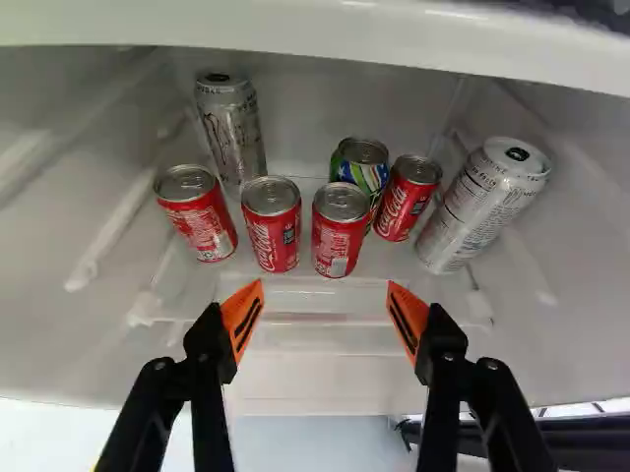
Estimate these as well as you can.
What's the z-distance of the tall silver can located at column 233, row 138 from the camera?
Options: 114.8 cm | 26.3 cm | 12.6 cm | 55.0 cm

26.3 cm

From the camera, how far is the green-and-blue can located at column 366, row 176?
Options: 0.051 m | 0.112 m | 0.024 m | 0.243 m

0.243 m

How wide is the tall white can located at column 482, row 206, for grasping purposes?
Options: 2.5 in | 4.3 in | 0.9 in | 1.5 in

2.5 in

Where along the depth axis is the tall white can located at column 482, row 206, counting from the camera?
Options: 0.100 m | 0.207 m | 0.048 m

0.207 m

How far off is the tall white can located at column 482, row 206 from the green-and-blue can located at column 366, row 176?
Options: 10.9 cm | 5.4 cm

10.9 cm

